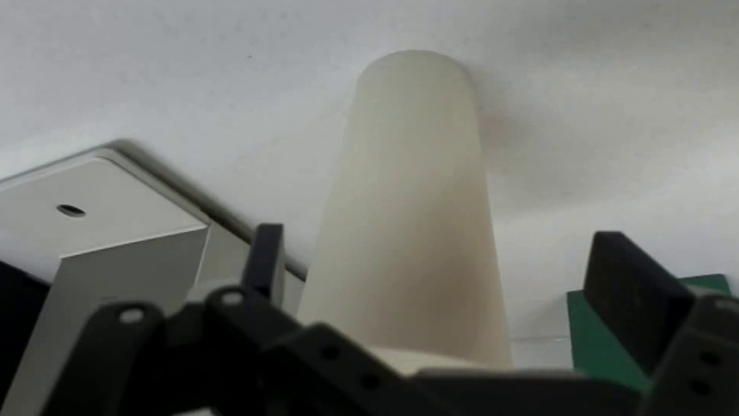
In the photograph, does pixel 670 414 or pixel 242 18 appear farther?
pixel 242 18

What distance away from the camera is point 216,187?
401mm

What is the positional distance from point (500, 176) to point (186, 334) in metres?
0.278

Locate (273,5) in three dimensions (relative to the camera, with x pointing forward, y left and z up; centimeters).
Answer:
(25.2, 4.4, 9.2)

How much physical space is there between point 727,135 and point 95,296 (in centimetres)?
44.0

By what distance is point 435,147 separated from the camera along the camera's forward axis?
9.02 inches

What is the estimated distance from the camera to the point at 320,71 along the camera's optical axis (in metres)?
0.288

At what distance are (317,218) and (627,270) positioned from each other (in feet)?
0.996

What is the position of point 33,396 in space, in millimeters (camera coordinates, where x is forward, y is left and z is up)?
(418, 254, -142)

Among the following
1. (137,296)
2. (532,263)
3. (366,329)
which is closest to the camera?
(366,329)

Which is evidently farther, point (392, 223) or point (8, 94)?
point (8, 94)

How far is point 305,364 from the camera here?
89 millimetres

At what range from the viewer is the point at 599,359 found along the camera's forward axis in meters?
0.462

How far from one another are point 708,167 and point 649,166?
0.102ft

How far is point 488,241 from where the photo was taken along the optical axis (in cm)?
22.1

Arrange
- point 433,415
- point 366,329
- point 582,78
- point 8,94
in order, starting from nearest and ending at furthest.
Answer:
1. point 433,415
2. point 366,329
3. point 582,78
4. point 8,94

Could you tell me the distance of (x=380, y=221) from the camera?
206 mm

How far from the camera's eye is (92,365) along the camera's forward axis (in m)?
0.092

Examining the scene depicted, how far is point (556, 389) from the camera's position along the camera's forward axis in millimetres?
97

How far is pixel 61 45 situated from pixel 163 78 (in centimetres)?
5.4

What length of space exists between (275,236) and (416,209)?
7.4cm

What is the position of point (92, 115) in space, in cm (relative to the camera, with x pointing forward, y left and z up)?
(33.6, 17.0, 5.7)

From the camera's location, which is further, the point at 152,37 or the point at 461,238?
the point at 152,37
